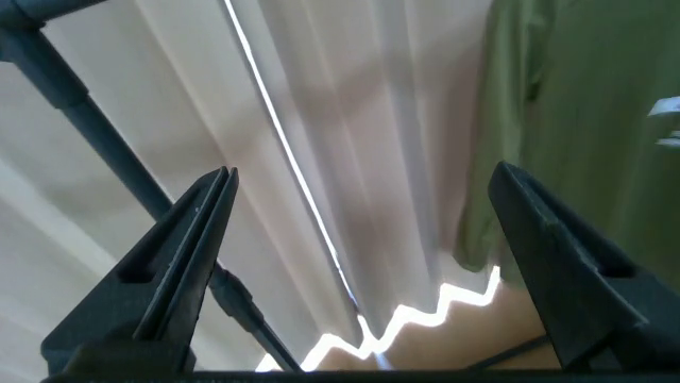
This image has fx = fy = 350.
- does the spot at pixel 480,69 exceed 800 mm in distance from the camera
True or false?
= False.
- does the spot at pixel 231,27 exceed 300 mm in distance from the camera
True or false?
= True.
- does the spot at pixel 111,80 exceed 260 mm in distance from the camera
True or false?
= True.
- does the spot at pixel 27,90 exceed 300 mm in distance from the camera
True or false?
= True.
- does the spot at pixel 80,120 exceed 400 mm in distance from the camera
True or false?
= False.
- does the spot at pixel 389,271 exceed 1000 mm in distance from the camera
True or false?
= False.
